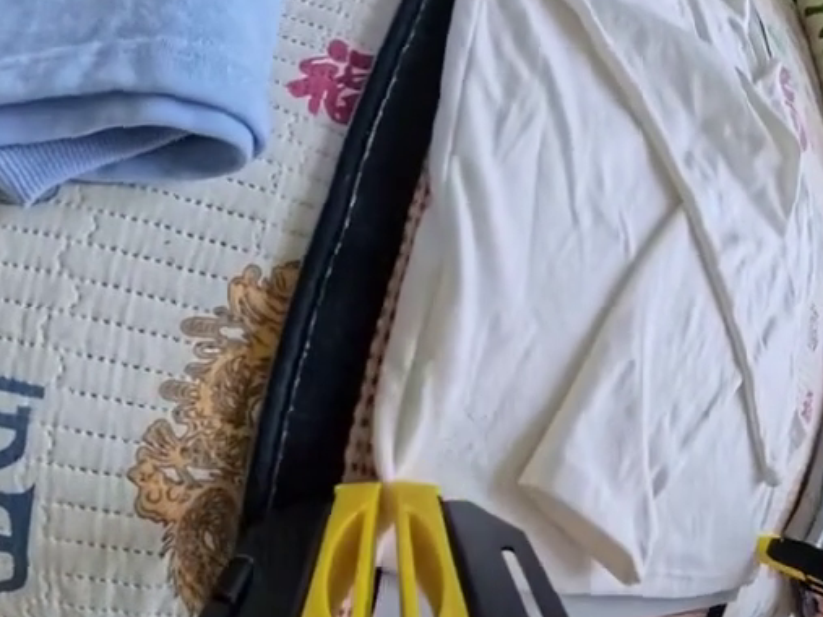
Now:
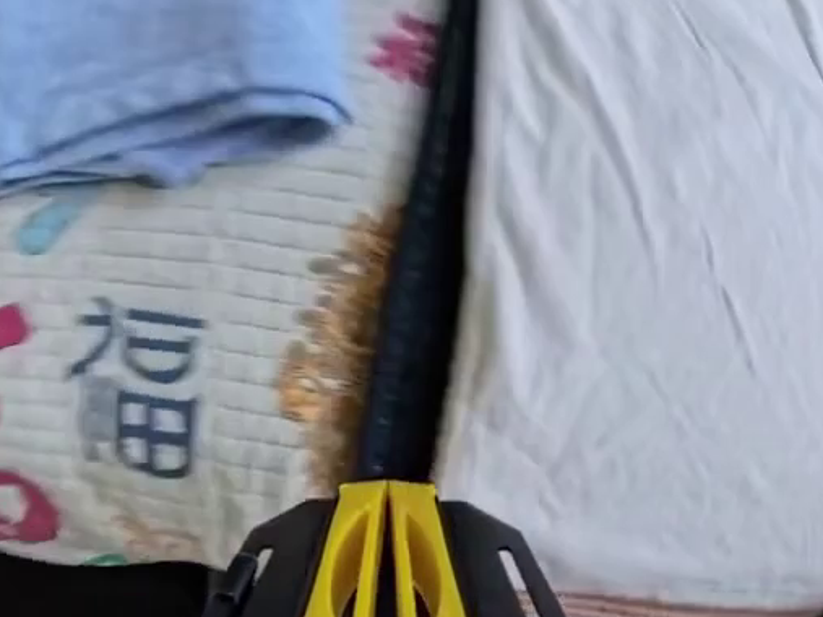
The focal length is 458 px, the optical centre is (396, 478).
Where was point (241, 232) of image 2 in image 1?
[98, 274]
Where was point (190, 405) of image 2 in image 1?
[22, 498]
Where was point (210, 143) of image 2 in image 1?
[84, 154]
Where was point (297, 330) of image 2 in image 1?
[161, 406]
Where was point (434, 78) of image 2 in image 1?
[356, 111]
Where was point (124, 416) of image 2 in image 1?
out of view
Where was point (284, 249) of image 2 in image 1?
[153, 300]
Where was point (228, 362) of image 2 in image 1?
[71, 445]
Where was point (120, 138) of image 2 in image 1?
out of view
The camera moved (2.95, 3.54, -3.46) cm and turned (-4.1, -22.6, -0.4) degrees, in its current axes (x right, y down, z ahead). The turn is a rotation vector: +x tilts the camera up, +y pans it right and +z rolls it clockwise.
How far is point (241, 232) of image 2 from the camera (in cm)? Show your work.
Same point in image 1: (98, 274)
Lens distortion: too large to triangulate
Depth by eye ≈ 22.1 cm
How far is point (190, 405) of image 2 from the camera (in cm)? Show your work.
Same point in image 1: (22, 498)
Lens distortion: too large to triangulate
Depth by eye ≈ 23.6 cm
